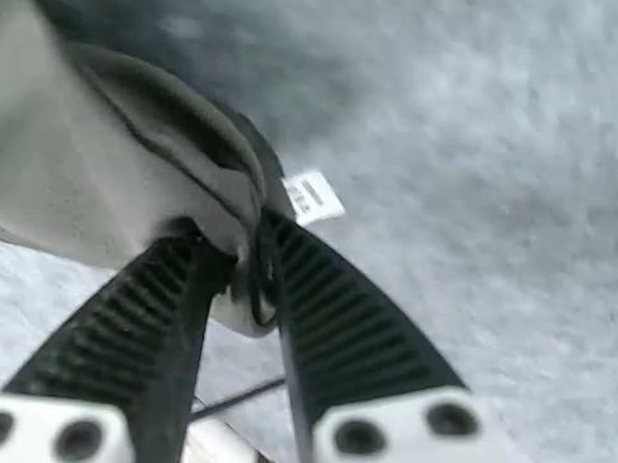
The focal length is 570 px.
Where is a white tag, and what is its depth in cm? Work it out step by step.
Location: (311, 195)
Edges: (293, 203), (332, 190)
Size in pixels = √((332 − 293)² + (203 − 190)²) = 41 px
Real size ≈ 1.5 cm
Distance from the camera = focal length × real size ÷ size in pixels = 570 × 1.5 ÷ 41 = 20.9 cm
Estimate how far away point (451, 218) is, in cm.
19.8
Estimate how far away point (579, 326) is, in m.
0.219
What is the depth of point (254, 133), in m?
0.188
